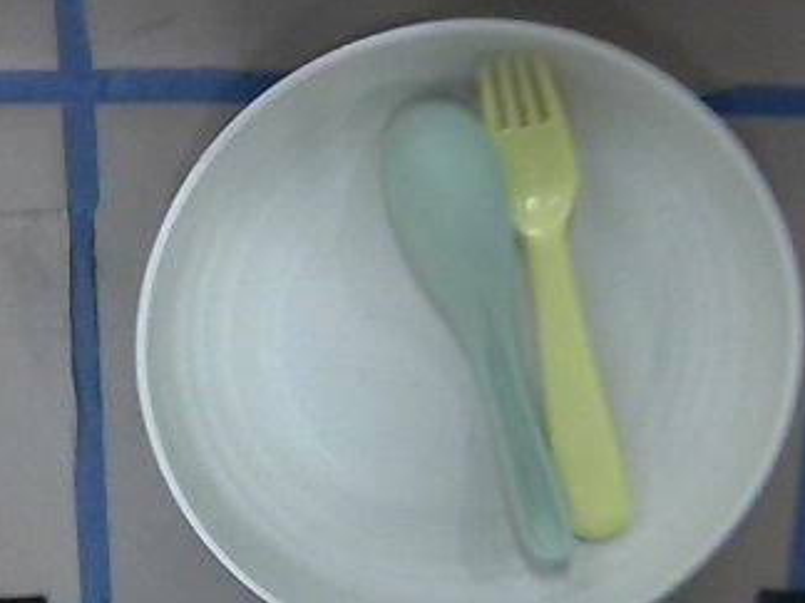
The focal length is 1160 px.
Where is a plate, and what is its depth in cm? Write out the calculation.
Location: (309, 398)
Edges: (137, 341), (801, 341)
Span in the image = 801 - 137 = 664 px
Real span ≈ 19.9 cm
Distance = focal length * real span / span in the image = 1160 * 19.9 / 664 = 34.8 cm
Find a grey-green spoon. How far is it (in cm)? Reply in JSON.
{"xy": [448, 199], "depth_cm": 34.7}
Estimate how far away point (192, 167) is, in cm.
34.7
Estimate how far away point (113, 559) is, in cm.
38.2
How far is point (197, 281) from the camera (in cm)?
34.4
